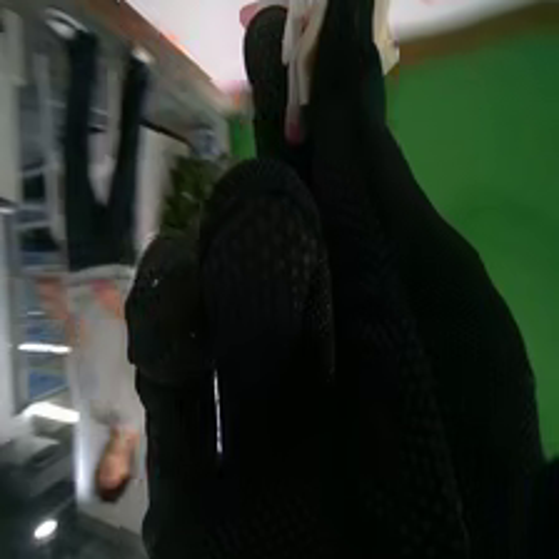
Q1. What depth would a depth sensor at the camera report for the point at (422, 63) (centimeters)?
A1. 29.8 cm.

Q2. Is it the point at (150, 185) or the point at (228, 48) that's closer to the camera?
A2. The point at (228, 48).

Q3. The point at (405, 46) vs the point at (240, 93), which is nearer the lens?
A3. The point at (405, 46).

Q4. How far is the point at (413, 56) from where the picture was taken (centimeters)?
A4. 28.6 cm.

Q5. Looking at this photo, what's the depth of the point at (215, 83) (centimeters)?
A5. 30.9 cm.

